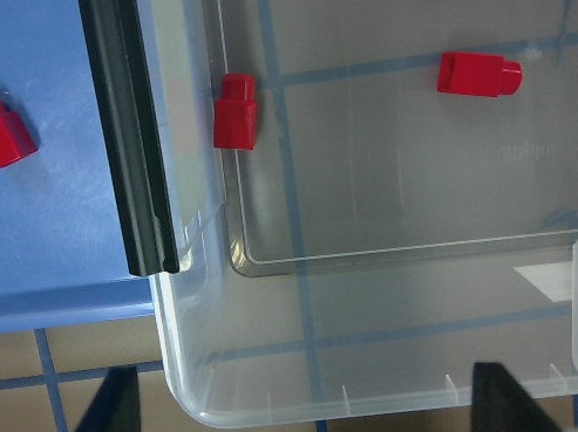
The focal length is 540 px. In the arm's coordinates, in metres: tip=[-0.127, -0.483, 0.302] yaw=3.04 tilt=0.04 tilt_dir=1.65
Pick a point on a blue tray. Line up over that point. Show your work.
Blue tray: at (11, 248)
Spot straight below the gripper: (274, 195)
Gap right in the picture ≈ -0.226 m
Gap up in the picture ≈ -0.041 m
Picture right, in the arm's axes = (cos(yaw), sin(yaw)) = (cos(3.04), sin(3.04)) = (-0.995, 0.101)
Picture up, in the arm's axes = (-sin(yaw), cos(yaw)) = (-0.101, -0.995)
Move = gap right × picture right + gap up × picture up = -0.226 × (-0.995, 0.101) + (-0.041) × (-0.101, -0.995) = (0.229, 0.018) m
Goal = tip + move = (-0.127, -0.483) + (0.229, 0.018) = (0.102, -0.465) m
Length of the move = √(0.229² + 0.018²) = 0.230 m
Already lined up (within 0.02 m)? 0.230 ≥ 0.02, so no
